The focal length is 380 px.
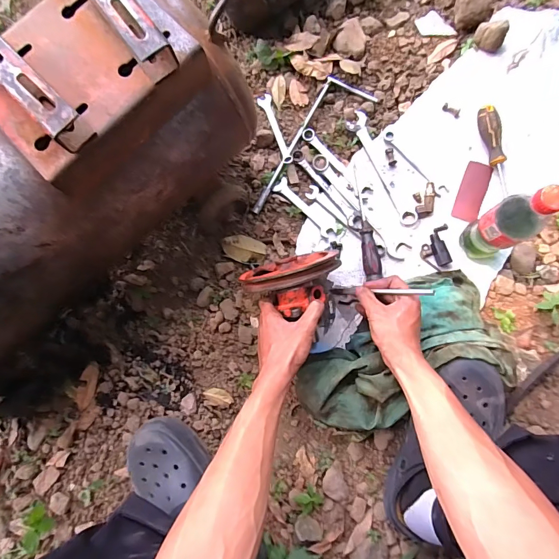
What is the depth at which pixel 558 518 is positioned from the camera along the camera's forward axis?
0.299 metres

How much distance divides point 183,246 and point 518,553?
0.589 m

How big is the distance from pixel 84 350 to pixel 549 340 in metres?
0.750

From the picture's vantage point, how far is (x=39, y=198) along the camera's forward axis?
0.404 m

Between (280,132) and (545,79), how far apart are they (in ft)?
1.483

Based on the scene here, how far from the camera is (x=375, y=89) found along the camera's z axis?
67.7 cm

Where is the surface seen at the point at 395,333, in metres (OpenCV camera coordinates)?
(0.147, 0.068, 0.475)

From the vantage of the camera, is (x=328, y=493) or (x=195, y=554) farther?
(x=328, y=493)

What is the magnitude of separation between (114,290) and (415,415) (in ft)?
1.711

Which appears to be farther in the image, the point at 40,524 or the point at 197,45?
the point at 40,524

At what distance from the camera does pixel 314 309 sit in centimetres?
48.4

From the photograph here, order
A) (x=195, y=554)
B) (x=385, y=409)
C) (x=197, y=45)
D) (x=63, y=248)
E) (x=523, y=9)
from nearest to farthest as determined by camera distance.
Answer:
1. (x=195, y=554)
2. (x=197, y=45)
3. (x=63, y=248)
4. (x=385, y=409)
5. (x=523, y=9)

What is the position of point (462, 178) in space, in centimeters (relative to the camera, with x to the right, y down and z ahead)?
(30.1, -16.7, 62.2)

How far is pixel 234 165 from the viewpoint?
67.9 cm

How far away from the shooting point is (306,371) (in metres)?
0.586

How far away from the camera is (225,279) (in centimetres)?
64.1

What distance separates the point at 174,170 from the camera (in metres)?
0.463

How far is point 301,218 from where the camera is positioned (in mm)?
650

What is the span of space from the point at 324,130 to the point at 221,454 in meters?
0.552

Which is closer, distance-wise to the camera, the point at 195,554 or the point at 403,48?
the point at 195,554

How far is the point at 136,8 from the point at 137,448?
0.541m

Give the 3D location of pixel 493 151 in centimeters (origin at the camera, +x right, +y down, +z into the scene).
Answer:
(34.3, -20.5, 60.5)

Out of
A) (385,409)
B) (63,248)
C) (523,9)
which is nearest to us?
(63,248)
